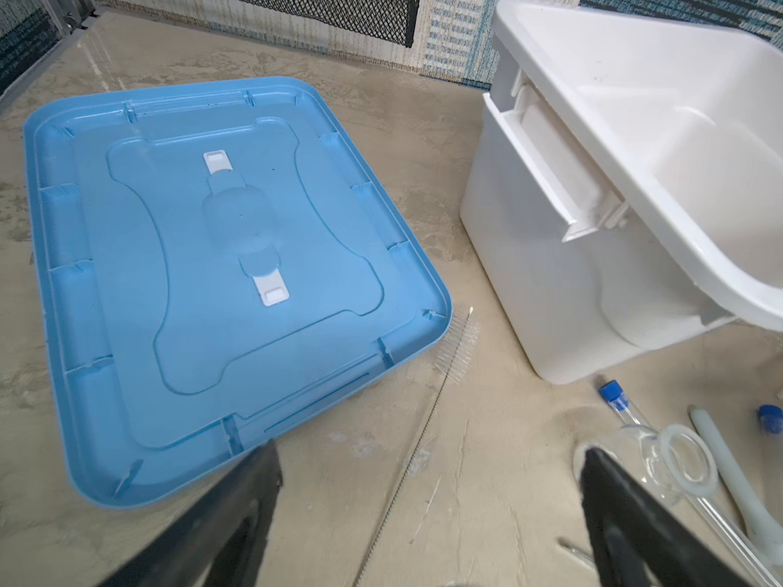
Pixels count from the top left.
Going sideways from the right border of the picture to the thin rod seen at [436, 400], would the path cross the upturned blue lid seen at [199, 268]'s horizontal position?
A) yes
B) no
B)
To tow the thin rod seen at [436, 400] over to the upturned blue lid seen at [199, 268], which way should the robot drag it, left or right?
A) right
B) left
B)
